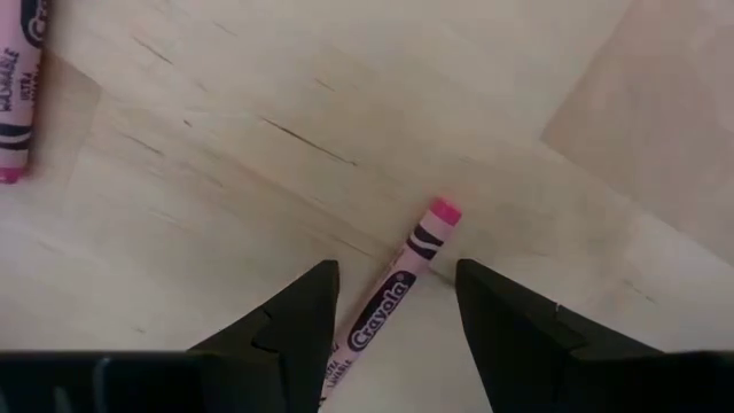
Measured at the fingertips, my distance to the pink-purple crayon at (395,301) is 0.011m.
